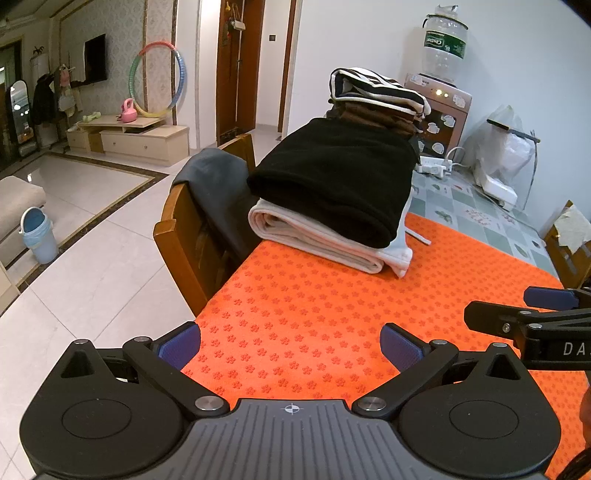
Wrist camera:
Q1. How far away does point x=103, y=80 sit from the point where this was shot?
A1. 7.8 ft

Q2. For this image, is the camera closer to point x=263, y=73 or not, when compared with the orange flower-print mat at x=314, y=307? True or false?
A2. false

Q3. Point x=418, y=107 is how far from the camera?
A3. 1.5 ft

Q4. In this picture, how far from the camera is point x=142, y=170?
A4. 7.7 ft

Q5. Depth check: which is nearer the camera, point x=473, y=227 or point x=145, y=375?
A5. point x=145, y=375

